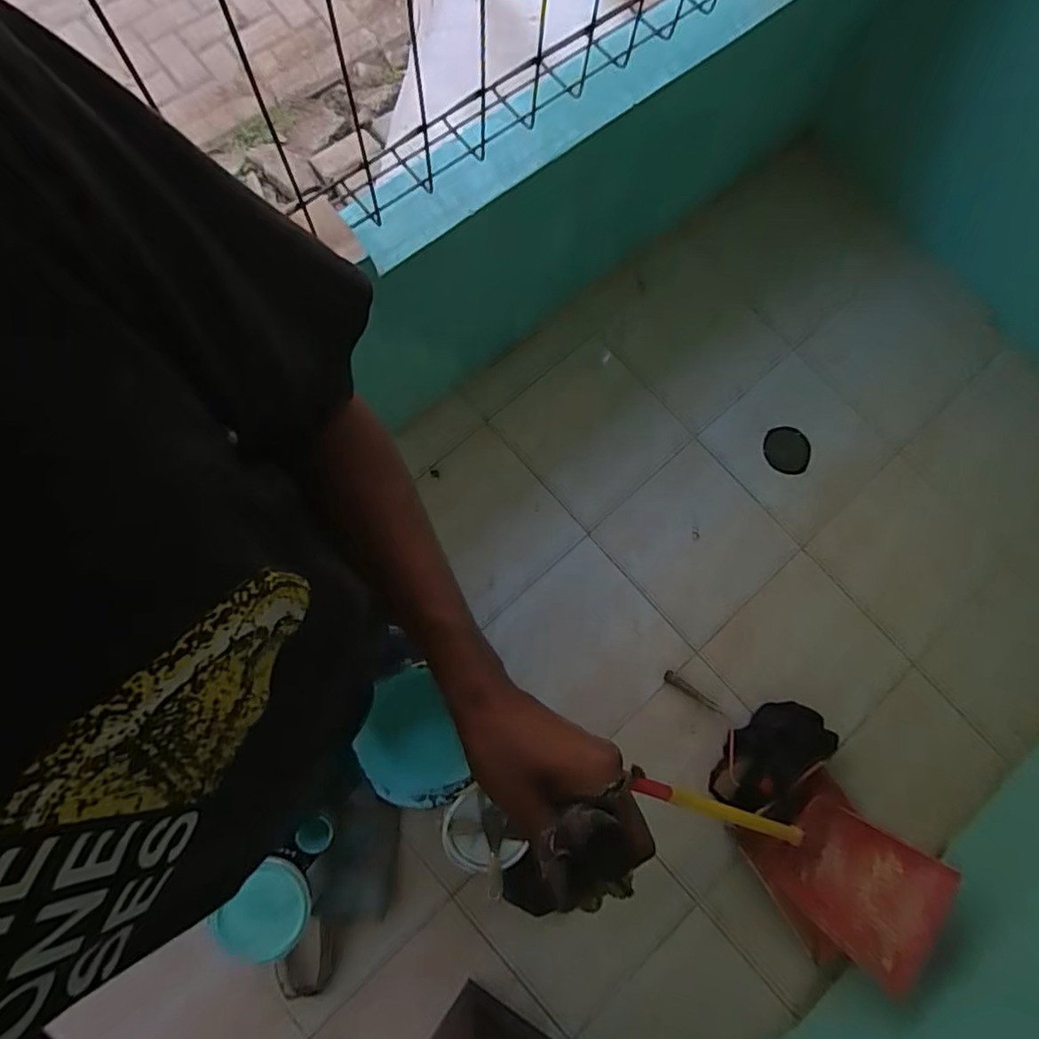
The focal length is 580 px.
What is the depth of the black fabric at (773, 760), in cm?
132.5
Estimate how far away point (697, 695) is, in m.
1.389
